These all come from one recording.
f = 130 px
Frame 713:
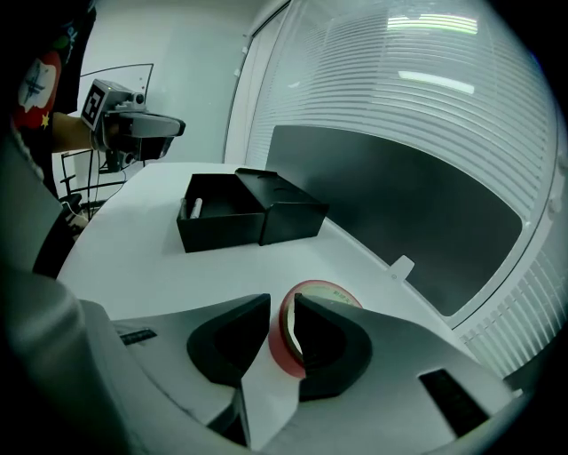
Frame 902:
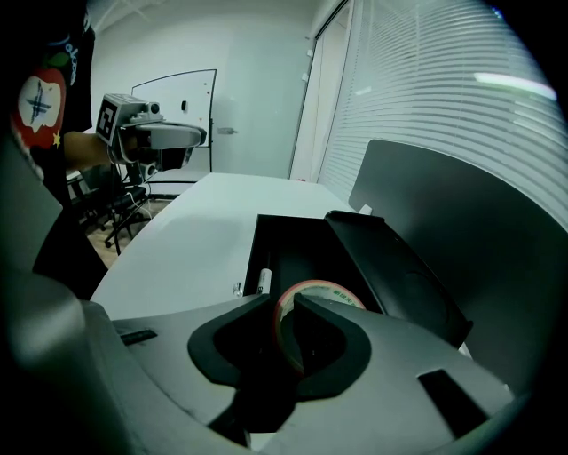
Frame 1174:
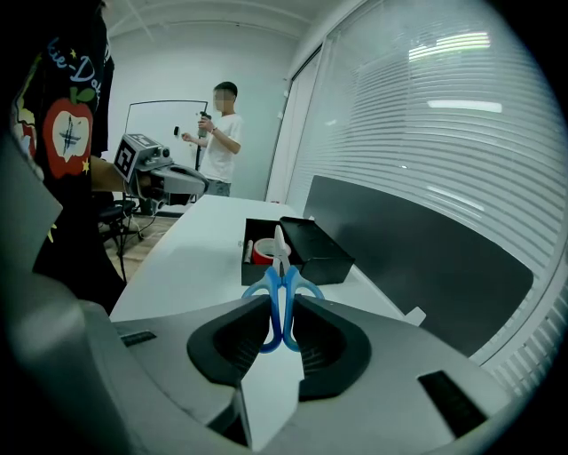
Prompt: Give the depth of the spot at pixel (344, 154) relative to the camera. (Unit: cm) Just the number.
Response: 51.5

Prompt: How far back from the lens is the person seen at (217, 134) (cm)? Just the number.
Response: 81.4

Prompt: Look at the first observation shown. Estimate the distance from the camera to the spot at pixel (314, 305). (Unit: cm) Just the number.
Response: 8.0

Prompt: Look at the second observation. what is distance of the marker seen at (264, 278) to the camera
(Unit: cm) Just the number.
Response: 16.1

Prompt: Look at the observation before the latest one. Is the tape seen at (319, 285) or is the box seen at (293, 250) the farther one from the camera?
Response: box

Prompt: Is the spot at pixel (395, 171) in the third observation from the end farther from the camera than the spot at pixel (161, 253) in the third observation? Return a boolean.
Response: False

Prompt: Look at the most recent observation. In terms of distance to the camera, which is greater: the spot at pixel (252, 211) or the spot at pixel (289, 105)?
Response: spot at pixel (289, 105)

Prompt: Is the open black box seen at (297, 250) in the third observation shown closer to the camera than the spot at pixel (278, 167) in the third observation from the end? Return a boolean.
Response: True

